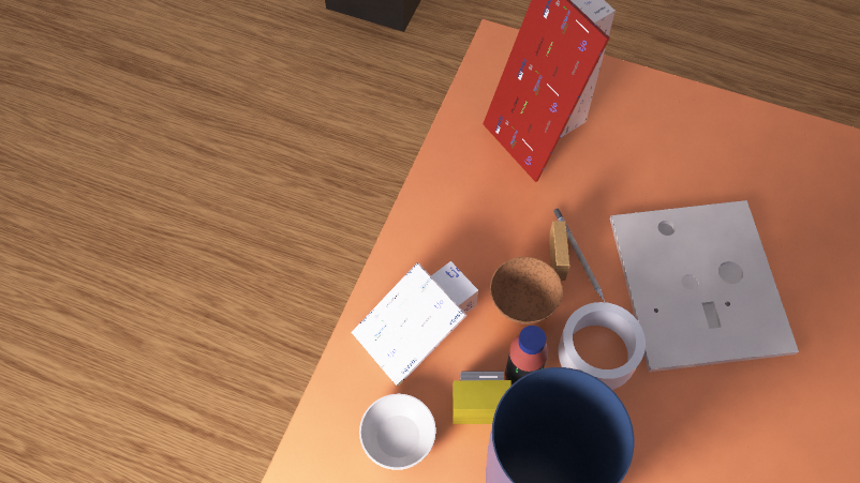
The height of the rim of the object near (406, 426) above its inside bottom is 0.025 m.
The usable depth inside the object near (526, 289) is 0.041 m.
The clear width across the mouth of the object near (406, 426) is 0.085 m.
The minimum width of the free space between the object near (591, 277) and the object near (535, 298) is 0.060 m.
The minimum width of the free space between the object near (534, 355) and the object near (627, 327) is 0.028 m.
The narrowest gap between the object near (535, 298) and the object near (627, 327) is 0.018 m.
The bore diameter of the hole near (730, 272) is 0.032 m.
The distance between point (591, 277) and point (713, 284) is 0.156 m.
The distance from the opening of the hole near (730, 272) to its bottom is 0.006 m.
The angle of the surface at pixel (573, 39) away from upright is 17 deg.
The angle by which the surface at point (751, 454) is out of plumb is 90 deg.
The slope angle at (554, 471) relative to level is 0 deg.
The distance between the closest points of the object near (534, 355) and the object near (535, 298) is 0.028 m.
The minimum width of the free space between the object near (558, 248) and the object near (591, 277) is 0.006 m.
